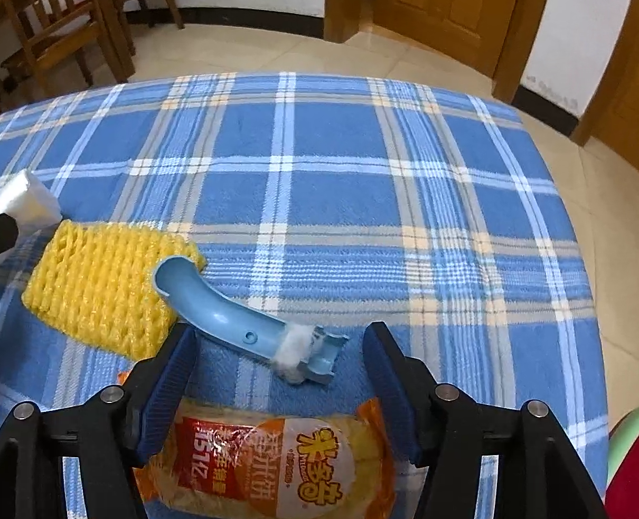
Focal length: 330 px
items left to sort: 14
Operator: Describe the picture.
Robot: A black gripper reaches over a table covered in a blue and white checked cloth, with a few small items lying on it and a tiled floor behind.
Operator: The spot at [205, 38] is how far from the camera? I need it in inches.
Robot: about 56.5 inches
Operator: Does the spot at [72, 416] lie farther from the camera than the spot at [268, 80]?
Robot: no
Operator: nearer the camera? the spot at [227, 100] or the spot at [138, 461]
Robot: the spot at [138, 461]
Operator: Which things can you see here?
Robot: A yellow textured sponge-like pad, a curved blue plastic piece, a packaged snack, a white item at the left edge, a checked tablecloth, a wooden chair and black gripper jaws.
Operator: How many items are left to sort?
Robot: 14 items
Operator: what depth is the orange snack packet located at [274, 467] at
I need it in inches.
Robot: about 3.3 inches
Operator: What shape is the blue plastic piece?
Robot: Long and curved, like a hook
